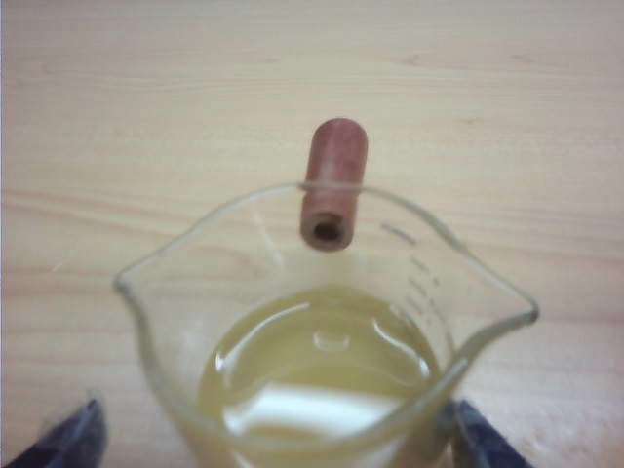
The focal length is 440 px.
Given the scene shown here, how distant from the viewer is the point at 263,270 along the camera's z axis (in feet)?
0.520

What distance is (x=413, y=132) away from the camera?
224 millimetres

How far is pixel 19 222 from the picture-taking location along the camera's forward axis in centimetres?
18.7

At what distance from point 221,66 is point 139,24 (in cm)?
13.2

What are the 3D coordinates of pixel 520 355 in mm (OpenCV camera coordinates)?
(58, 35, 128)

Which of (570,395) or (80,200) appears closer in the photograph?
(570,395)

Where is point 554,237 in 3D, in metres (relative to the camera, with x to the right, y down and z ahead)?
(0.086, 0.002, 0.163)

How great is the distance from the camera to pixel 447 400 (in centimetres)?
11.5

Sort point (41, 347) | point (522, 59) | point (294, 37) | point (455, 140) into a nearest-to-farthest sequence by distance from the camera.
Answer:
point (41, 347), point (455, 140), point (522, 59), point (294, 37)

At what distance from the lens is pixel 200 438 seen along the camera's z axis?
11.2 cm

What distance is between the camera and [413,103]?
246 millimetres

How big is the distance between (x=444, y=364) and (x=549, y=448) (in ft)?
0.101

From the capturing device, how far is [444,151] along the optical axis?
0.687ft

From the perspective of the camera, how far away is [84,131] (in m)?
0.244

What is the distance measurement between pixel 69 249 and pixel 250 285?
0.250 feet

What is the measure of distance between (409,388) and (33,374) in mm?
110

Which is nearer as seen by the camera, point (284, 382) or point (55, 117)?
point (284, 382)

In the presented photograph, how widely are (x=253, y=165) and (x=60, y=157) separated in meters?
0.101

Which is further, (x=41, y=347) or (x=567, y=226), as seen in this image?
(x=567, y=226)

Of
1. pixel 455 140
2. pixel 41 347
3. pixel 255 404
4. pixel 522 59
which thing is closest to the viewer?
pixel 255 404

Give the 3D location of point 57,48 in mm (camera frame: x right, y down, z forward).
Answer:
(-204, -144, 347)

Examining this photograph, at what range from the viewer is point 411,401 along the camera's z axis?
0.361 ft

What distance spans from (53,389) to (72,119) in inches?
7.06
